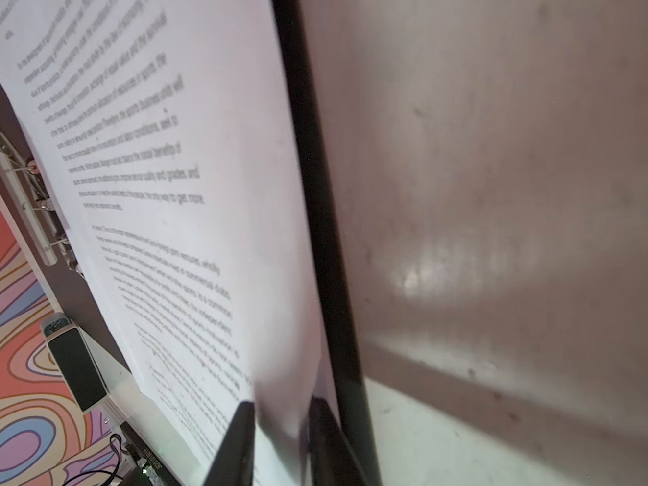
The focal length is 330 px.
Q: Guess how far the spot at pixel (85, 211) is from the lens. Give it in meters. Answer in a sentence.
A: Relative to the camera, the spot at pixel (85, 211) sits at a depth of 0.168 meters.
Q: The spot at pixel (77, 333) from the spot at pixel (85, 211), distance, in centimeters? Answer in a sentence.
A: As the crow flies, the spot at pixel (77, 333) to the spot at pixel (85, 211) is 34.1 centimeters.
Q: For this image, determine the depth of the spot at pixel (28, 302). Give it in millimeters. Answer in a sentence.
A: The spot at pixel (28, 302) appears at a camera distance of 524 millimeters.
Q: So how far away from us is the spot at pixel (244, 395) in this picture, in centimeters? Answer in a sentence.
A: In this image, the depth of the spot at pixel (244, 395) is roughly 12.5 centimeters.
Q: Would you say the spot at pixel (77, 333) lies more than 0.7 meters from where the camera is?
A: no
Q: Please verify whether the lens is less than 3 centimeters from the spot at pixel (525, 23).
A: no
